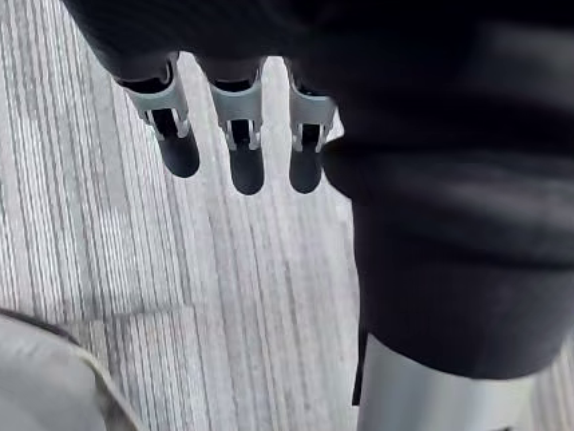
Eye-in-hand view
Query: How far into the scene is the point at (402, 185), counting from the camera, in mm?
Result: 63
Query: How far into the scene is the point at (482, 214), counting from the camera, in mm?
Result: 59
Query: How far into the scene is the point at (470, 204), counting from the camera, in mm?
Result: 59
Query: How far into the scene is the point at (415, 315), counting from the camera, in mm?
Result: 72
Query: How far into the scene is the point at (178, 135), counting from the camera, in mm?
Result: 155
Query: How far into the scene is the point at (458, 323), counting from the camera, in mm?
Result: 69
